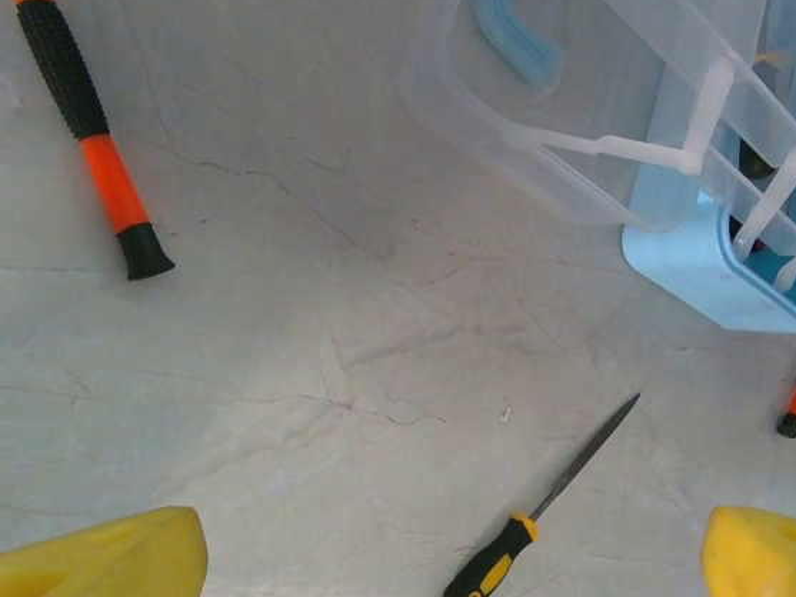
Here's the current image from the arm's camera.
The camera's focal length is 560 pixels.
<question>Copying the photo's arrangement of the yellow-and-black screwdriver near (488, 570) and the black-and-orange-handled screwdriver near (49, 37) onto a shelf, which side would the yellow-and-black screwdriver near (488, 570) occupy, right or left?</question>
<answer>right</answer>
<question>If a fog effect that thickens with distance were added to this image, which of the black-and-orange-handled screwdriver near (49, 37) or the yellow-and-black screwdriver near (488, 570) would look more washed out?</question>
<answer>the yellow-and-black screwdriver</answer>
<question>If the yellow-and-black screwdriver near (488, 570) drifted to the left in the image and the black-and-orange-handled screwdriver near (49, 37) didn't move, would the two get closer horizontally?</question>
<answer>yes</answer>
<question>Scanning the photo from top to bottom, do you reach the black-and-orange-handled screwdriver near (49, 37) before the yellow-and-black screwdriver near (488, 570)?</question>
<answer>yes</answer>
